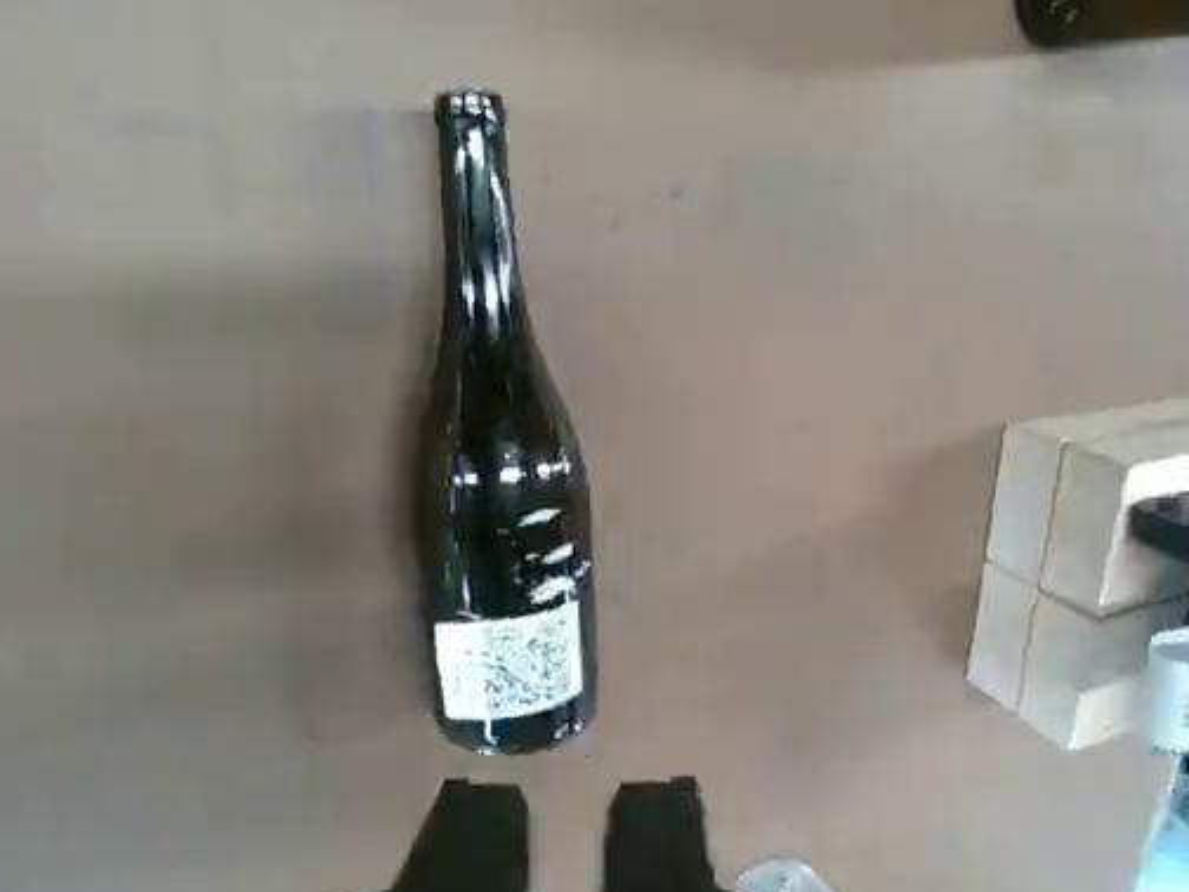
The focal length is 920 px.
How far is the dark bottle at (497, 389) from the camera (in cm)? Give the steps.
Actual size ~ 29.2 cm
Edge pixels: (485, 91), (513, 754)
Size in pixels = sqrt((513 - 485)**2 + (754 - 91)**2) = 664 px
Depth = focal length * actual size / size in pixels = 920 * 29.2 / 664 = 40.5 cm
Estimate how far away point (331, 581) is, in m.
0.459
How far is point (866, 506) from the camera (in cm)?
58.1
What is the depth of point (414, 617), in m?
0.484
